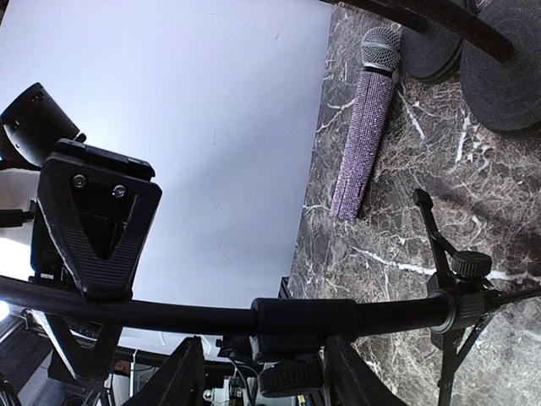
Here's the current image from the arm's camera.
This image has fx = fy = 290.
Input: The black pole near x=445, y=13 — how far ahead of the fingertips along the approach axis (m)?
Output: 0.079
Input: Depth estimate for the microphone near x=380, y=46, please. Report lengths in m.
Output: 0.265
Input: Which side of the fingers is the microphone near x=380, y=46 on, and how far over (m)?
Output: 0.127 right
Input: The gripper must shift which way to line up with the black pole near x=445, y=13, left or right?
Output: right
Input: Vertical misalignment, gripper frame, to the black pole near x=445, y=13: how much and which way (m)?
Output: 0.131 up
